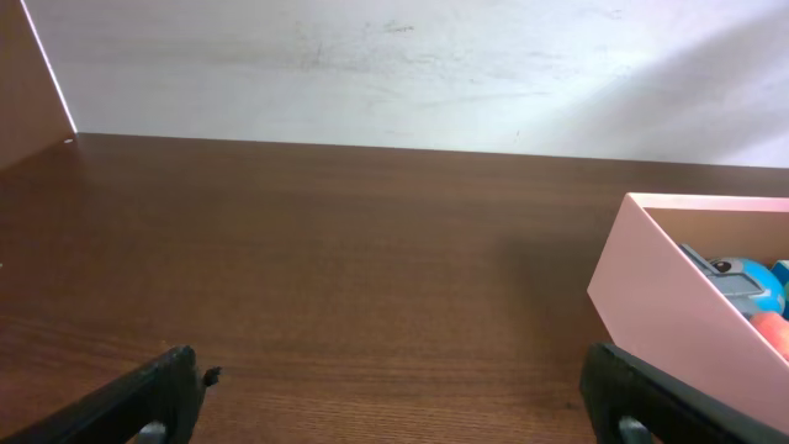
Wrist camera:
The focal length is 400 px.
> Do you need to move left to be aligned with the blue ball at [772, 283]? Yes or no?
no
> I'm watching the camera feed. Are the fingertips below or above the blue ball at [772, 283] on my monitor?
below
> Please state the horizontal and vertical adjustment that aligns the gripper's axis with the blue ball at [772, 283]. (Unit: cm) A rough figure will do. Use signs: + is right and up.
[28, -10]
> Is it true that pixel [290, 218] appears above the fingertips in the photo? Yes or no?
yes
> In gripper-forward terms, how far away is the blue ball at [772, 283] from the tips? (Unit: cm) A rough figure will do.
18
